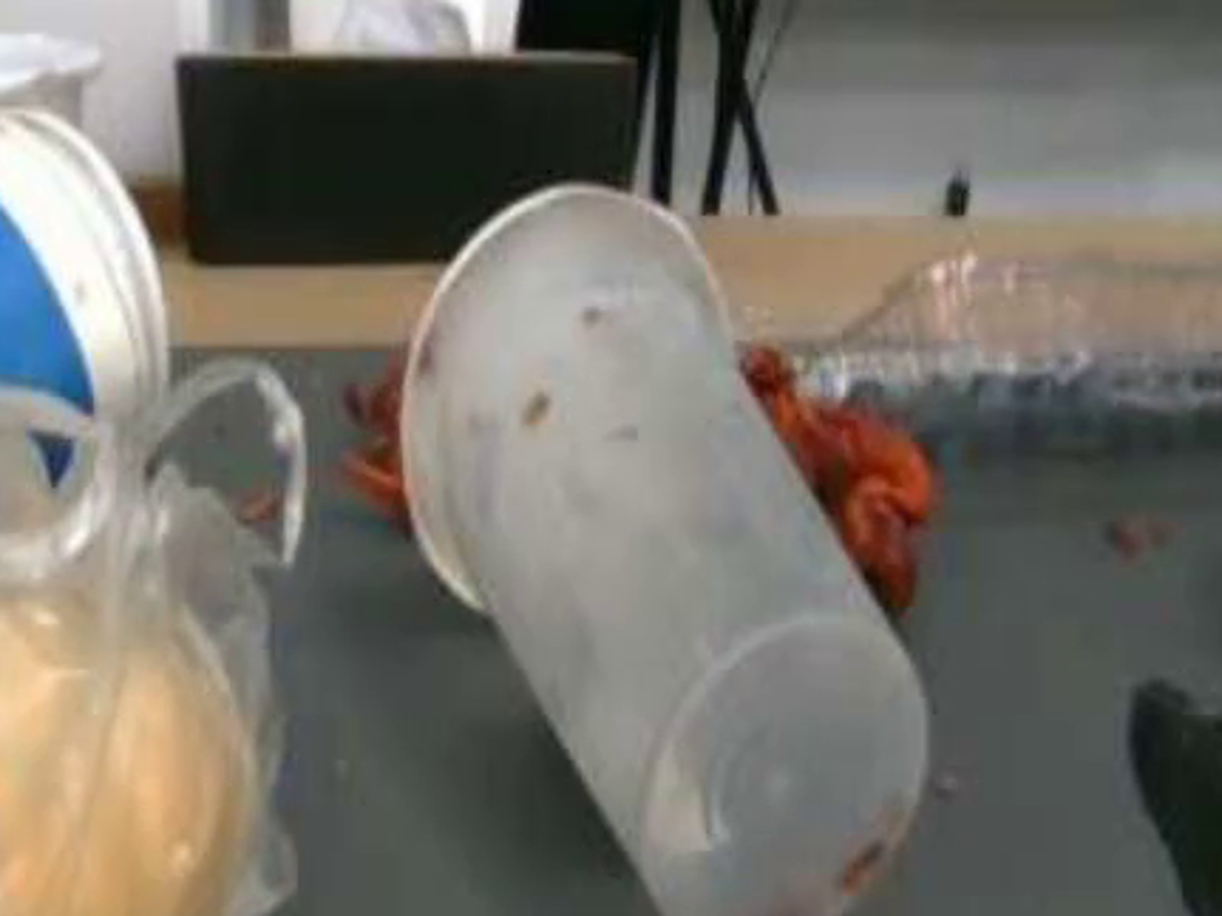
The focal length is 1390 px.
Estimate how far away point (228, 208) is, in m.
0.686
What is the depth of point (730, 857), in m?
0.247
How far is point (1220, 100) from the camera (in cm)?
285.1
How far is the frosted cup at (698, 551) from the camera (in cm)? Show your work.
Physical size ≈ 6.6 cm
Endpoints: (508, 650), (813, 493)
Size in pixels = √((813 - 508)² + (650 - 493)²) = 343 px
Distance from the camera = focal length × physical size / size in pixels = 1390 × 6.6 / 343 = 26.7 cm
